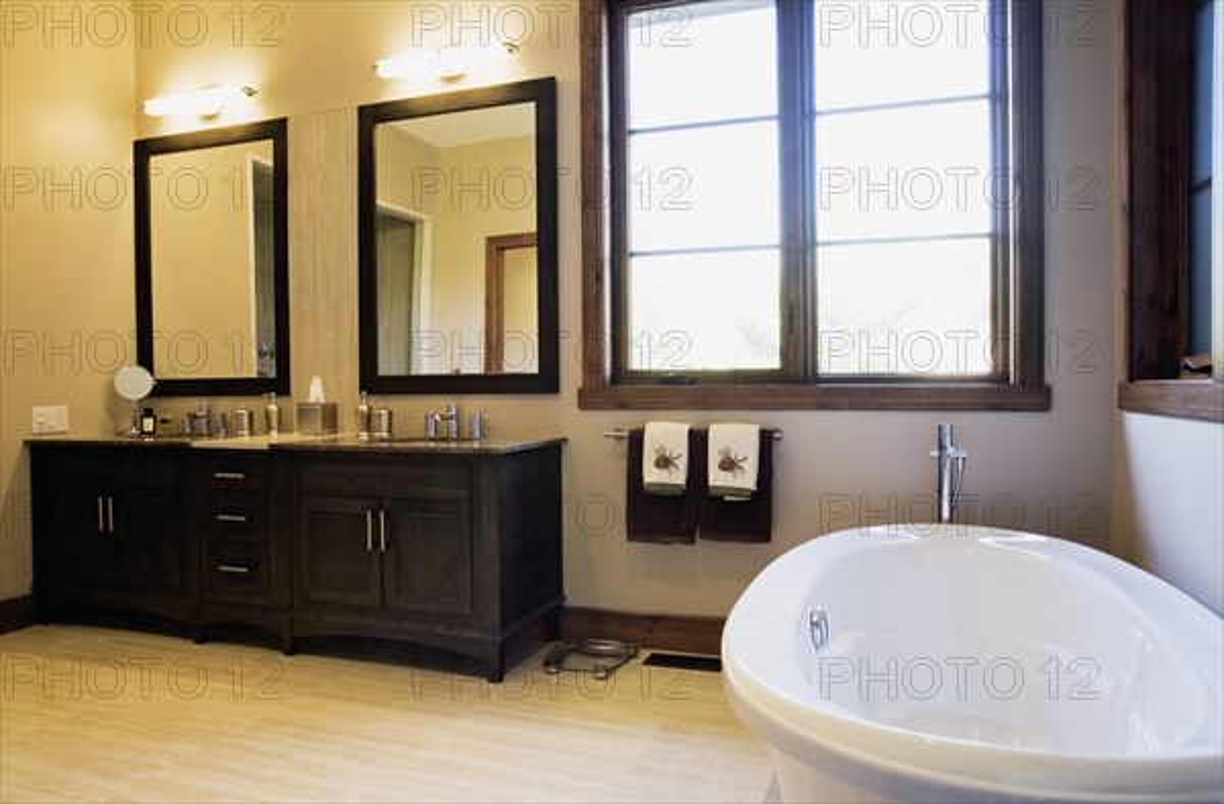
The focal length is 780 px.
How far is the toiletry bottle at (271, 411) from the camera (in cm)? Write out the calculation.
Endpoints: (272, 392), (272, 436)
Actual size ≈ 18.5 cm
Size in the image = 436 - 392 = 44 px
Distance from the camera = focal length · actual size / size in the image = 780 · 18.5 / 44 = 328.0 cm
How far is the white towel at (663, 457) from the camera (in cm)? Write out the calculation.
Endpoints: (667, 421), (662, 494)
Actual size ≈ 25.3 cm
Size in the image = √((667 - 662)² + (494 - 421)²) = 73 px
Distance from the camera = focal length · actual size / size in the image = 780 · 25.3 / 73 = 270.3 cm
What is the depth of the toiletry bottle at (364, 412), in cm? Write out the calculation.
Endpoints: (362, 390), (363, 438)
Actual size ≈ 19.3 cm
Size in the image = √((363 - 362)² + (438 - 390)²) = 48 px
Distance from the camera = focal length · actual size / size in the image = 780 · 19.3 / 48 = 313.6 cm
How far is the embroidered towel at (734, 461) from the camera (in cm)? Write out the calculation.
Endpoints: (733, 422), (733, 500)
Actual size ≈ 26.1 cm
Size in the image = 500 - 422 = 78 px
Distance from the camera = focal length · actual size / size in the image = 780 · 26.1 / 78 = 261.0 cm
